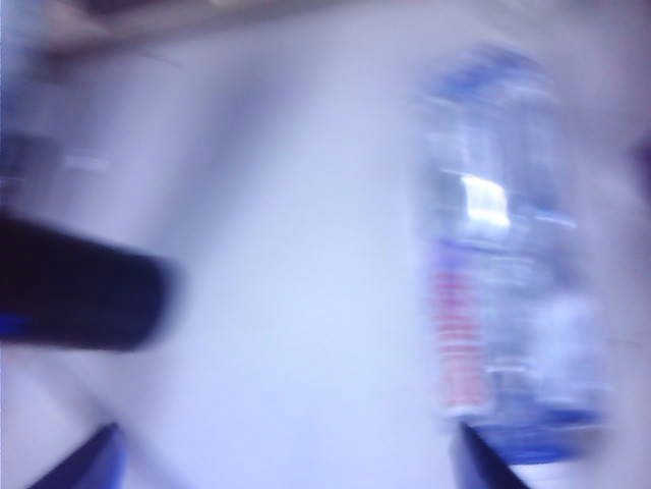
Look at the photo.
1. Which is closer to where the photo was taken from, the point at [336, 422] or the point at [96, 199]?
point at [336, 422]
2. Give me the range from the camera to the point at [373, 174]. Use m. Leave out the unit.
0.262
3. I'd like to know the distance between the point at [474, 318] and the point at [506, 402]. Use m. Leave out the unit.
0.038
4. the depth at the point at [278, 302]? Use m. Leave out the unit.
0.268
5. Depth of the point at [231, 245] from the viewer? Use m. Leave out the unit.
0.294
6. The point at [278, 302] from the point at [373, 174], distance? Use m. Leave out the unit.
0.091
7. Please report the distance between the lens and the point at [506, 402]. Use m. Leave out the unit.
0.203
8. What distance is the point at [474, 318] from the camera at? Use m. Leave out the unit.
0.218
